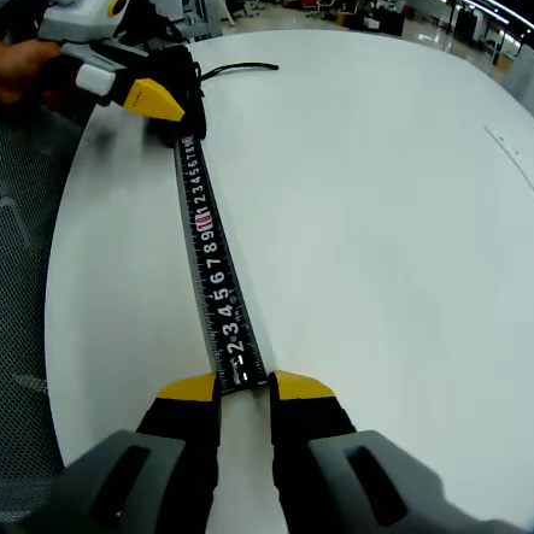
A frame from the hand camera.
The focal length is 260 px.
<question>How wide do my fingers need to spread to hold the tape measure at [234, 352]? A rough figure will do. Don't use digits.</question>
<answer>One inch</answer>
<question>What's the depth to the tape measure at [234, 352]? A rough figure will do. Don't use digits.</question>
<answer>Five inches</answer>
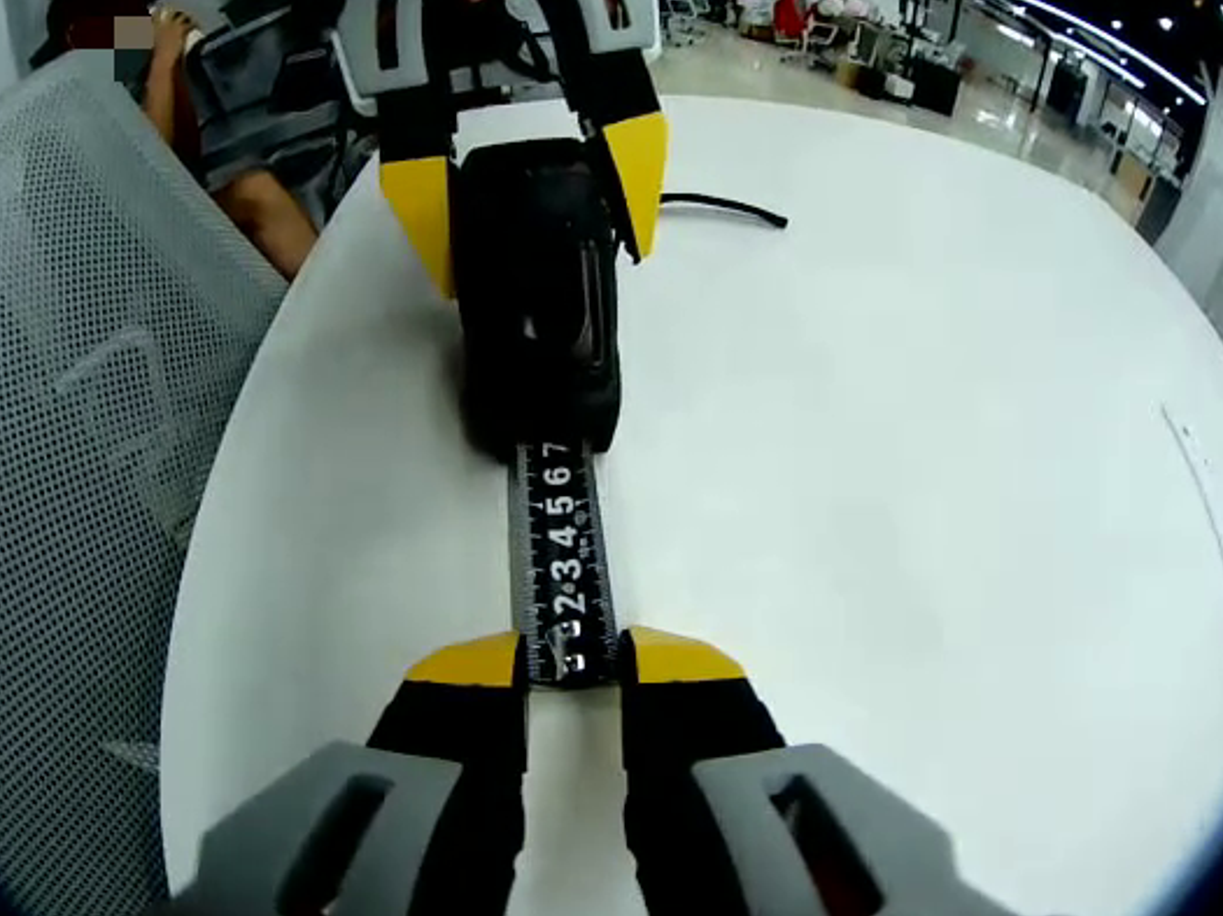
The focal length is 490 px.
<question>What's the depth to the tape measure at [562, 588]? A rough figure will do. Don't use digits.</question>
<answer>Five inches</answer>
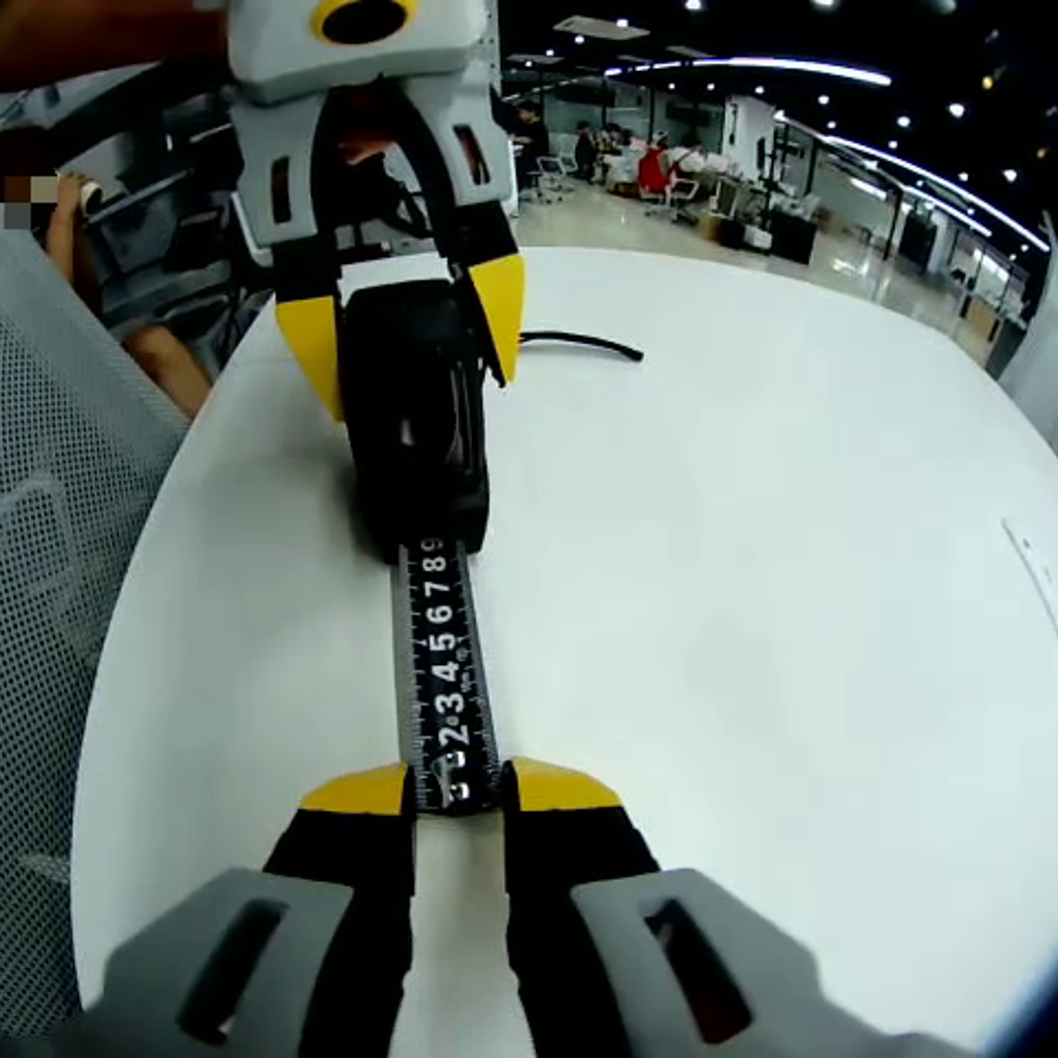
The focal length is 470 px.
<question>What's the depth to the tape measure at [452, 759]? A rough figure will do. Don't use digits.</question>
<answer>Five inches</answer>
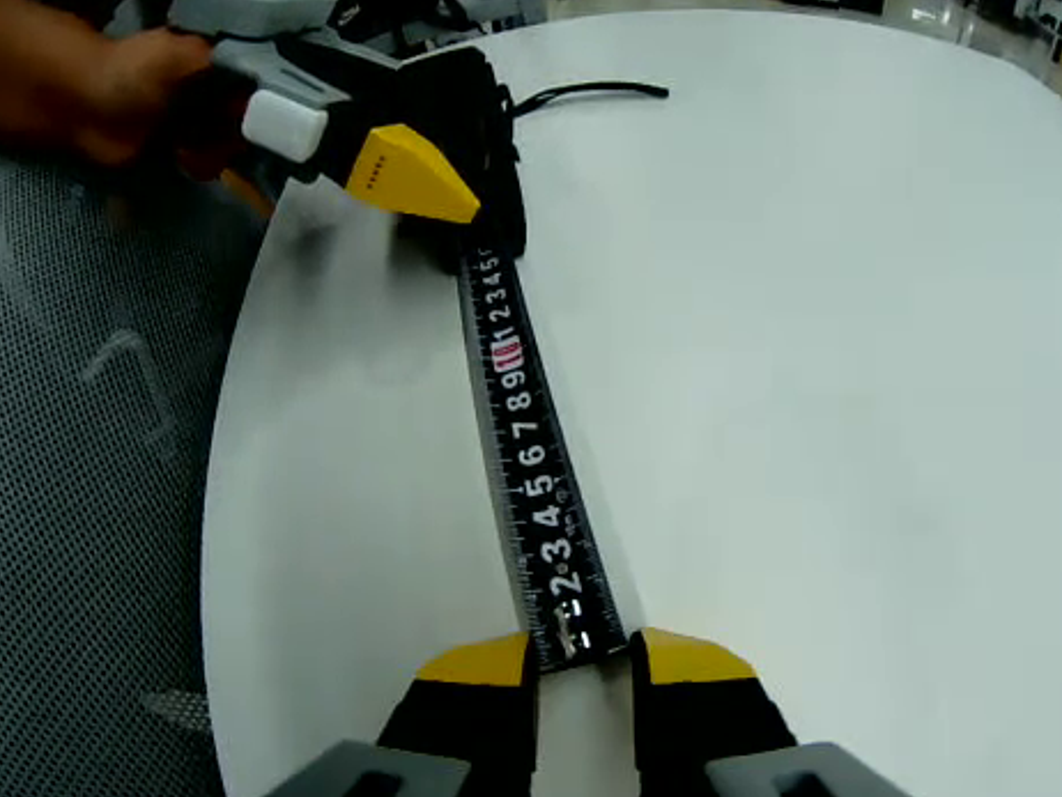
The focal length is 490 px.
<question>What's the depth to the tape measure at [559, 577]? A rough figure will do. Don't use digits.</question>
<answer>Five inches</answer>
